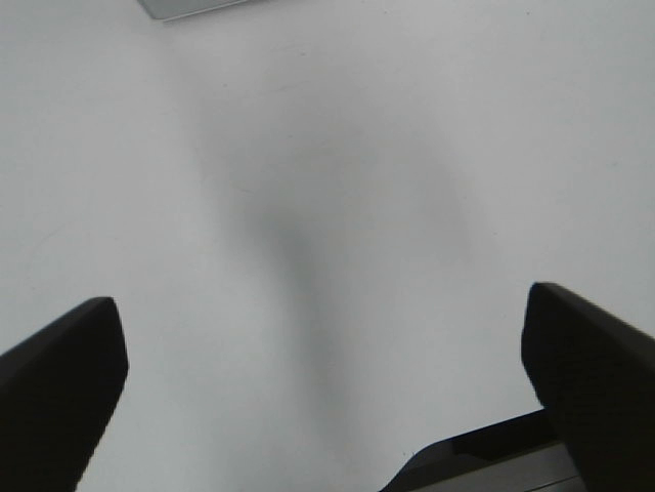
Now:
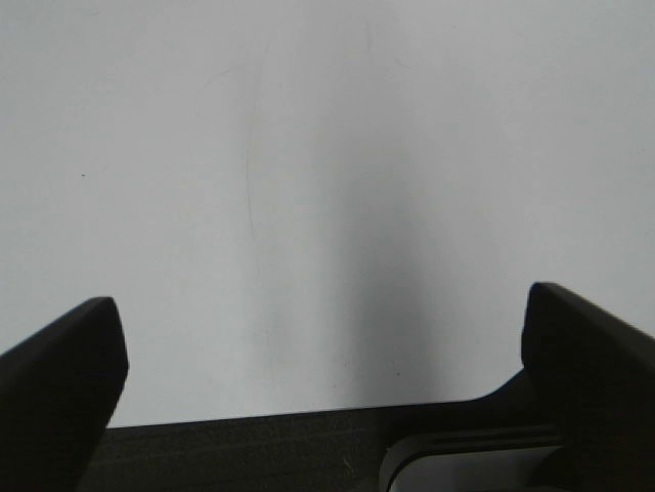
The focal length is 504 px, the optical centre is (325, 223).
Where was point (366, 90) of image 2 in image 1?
[216, 235]
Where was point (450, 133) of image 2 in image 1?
[309, 265]
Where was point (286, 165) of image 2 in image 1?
[147, 331]
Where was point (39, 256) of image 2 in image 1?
out of view
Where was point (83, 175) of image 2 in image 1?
out of view
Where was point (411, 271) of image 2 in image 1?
[293, 409]
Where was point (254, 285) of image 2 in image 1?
[142, 456]
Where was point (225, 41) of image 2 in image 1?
[49, 208]
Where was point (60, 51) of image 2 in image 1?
out of view
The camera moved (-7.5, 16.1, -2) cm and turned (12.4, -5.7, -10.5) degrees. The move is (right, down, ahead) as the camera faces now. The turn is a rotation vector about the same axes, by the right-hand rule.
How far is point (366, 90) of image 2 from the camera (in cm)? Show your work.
Same point in image 1: (216, 235)
Lens distortion: small
Without the rotation = (216, 235) rotated by (-12.4, 5.7, 10.5) degrees = (255, 329)
Shift in y = 329 - 90 = 239 px
Pixels from centre = 329 - 223 = 106 px
Depth = (focal length * move down - pixels from centre * move ahead) / shift = (504 * 16.1 - 106 * (-2)) / 239 = (8114.4 - (-212)) / 239 = 8326.4 / 239 = 34.8 cm
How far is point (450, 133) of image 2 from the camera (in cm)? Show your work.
Same point in image 1: (309, 265)
Lens distortion: small
Without the rotation = (309, 265) rotated by (-12.4, 5.7, 10.5) degrees = (341, 379)
Shift in y = 379 - 133 = 246 px
Pixels from centre = 379 - 223 = 156 px
Depth = (focal length * move down - pixels from centre * move ahead) / shift = (504 * 16.1 - 156 * (-2)) / 246 = (8114.4 - (-312)) / 246 = 8426.4 / 246 = 34.3 cm
